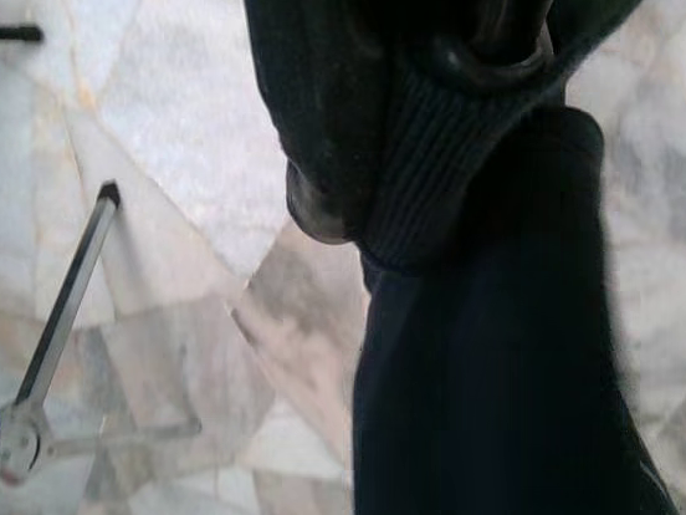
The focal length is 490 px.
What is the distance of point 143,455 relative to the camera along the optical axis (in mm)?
891

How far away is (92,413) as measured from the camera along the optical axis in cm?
88.0

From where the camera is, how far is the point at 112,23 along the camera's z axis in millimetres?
675

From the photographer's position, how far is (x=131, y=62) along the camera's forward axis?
0.686m

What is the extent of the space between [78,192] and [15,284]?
211 millimetres

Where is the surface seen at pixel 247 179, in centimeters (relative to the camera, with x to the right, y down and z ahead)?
(-13.4, -11.0, 69.9)

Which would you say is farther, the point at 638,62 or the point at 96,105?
the point at 96,105

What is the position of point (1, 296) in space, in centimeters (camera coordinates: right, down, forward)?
(-57.3, 6.6, 84.0)

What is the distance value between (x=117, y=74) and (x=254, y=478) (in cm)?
68.4

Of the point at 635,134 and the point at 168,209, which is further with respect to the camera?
the point at 168,209

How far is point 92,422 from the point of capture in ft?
2.906

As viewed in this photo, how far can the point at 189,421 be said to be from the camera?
84.9 centimetres

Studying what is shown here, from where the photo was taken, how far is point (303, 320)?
0.749 meters

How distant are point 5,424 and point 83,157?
39.9 centimetres

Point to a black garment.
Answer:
(486,365)

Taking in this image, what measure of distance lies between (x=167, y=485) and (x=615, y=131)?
3.043ft

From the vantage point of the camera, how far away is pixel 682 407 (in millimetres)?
699

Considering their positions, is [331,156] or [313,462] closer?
[331,156]
